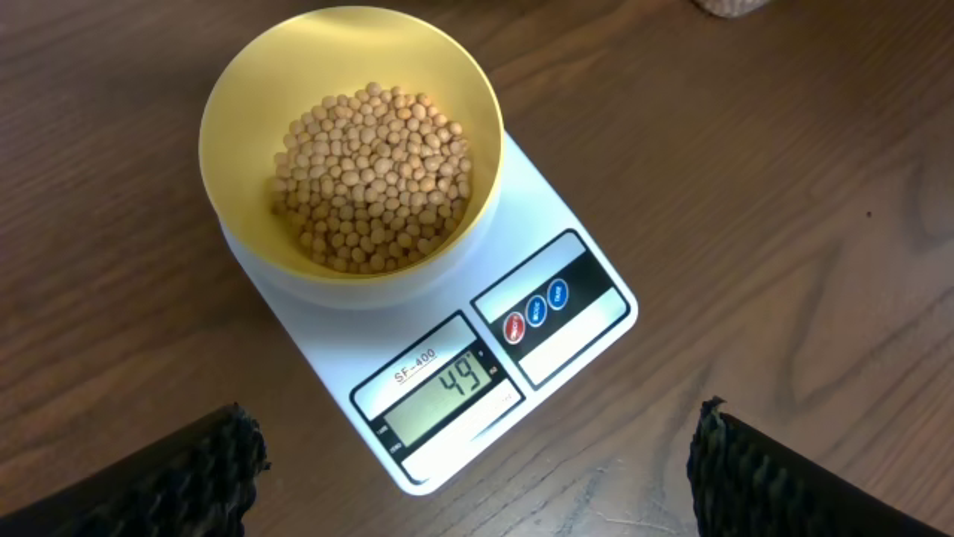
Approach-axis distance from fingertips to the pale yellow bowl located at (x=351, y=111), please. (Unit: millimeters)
174
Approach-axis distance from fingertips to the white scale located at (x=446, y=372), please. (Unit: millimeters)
120
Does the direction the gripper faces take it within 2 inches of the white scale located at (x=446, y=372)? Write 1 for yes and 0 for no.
0
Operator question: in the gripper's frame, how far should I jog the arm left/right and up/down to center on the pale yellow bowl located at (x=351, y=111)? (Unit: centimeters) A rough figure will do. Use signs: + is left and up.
[+6, +4]
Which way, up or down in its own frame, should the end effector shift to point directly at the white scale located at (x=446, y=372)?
down
